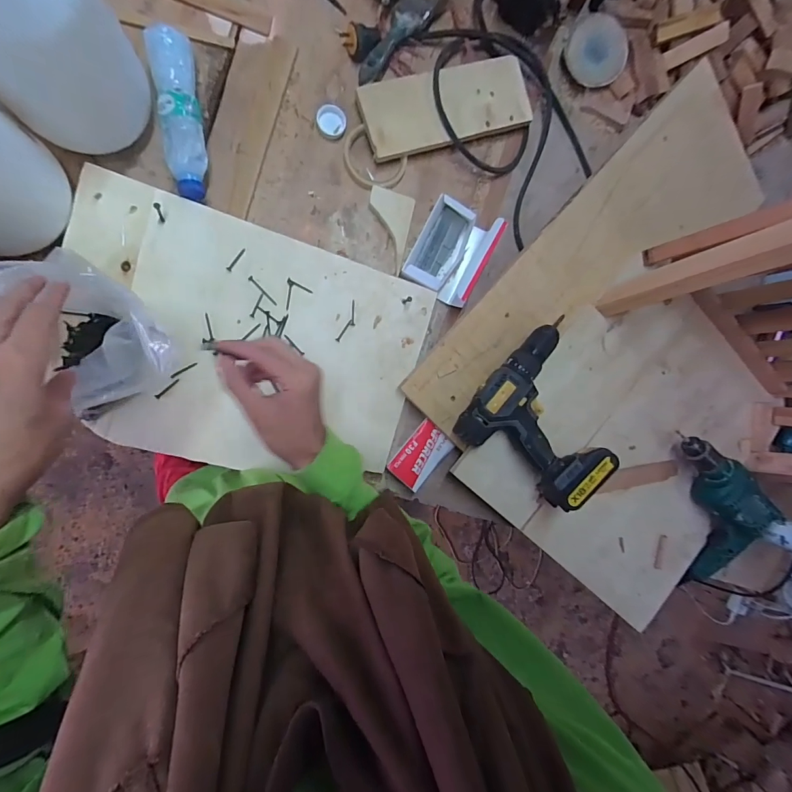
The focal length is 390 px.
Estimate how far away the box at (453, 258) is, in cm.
57.8
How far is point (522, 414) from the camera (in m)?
0.521
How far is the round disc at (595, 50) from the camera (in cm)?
61.4
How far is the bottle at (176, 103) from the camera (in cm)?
49.3
